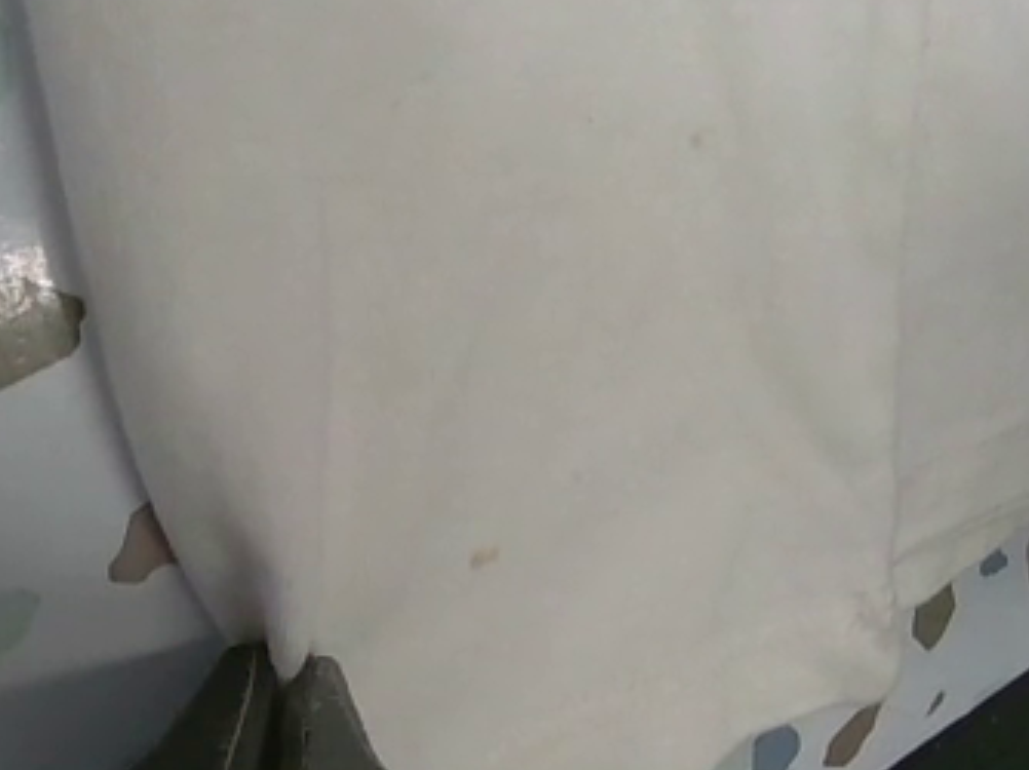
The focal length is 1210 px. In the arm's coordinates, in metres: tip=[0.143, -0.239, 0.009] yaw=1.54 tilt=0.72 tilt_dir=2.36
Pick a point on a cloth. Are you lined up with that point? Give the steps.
Cloth: pixel (516, 81)
Going straight down, the gripper lands at: (266, 664)
Offset right in the image ≈ 0.035 m
Offset up in the image ≈ 0.070 m
Image right, in the arm's axes = (cos(yaw), sin(yaw)) = (cos(1.54), sin(1.54)) = (0.031, 1.000)
Image up, in the arm's axes = (-sin(yaw), cos(yaw)) = (-1.000, 0.031)
Move = offset right * image right + offset up * image up = 0.035 * (0.031, 1.000) + 0.070 * (-1.000, 0.031) = (-0.069, 0.037) m
New position = tip + move = (0.143, -0.239) + (-0.069, 0.037) = (0.074, -0.202) m
Distance to move = sqrt((-0.069)^2 + 0.037^2) = 0.078 m
Lined up (within 0.02 m)? 0.078 >= 0.02, so no
